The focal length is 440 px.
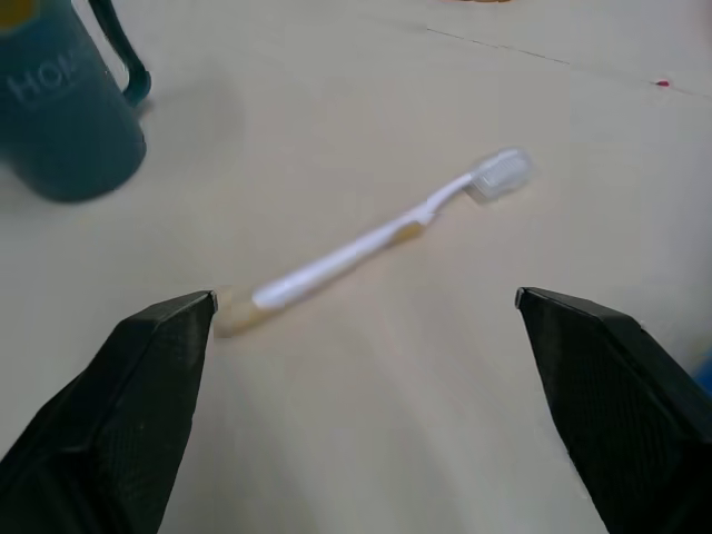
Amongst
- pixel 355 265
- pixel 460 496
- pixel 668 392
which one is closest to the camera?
pixel 668 392

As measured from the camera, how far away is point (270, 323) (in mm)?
219

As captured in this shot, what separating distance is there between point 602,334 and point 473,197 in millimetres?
185

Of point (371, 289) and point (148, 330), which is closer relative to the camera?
point (148, 330)

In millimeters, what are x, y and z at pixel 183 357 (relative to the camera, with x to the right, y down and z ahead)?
(-31, 17, 82)

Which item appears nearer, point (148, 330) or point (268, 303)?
point (148, 330)

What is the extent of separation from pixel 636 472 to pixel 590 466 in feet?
0.038

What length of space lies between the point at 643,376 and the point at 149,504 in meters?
0.075

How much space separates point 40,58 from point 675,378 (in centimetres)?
24.1

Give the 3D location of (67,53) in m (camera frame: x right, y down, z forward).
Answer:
(-0.127, -0.095, 0.195)

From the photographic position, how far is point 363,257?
9.00 inches

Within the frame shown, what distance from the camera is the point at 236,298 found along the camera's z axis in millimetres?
223

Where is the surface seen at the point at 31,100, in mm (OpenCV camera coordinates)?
(-142, -74, 194)

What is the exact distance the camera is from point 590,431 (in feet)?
0.240

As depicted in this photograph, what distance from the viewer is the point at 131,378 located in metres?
0.062

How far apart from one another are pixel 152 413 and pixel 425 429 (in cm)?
13.7

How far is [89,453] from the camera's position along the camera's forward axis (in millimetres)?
54

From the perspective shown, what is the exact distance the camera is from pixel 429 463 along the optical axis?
174 mm

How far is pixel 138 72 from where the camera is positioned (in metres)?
0.267

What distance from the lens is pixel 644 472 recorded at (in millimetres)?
61

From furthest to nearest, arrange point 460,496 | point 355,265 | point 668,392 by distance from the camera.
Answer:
point 355,265, point 460,496, point 668,392

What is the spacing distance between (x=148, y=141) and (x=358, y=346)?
20.6 cm

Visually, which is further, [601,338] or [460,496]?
[460,496]
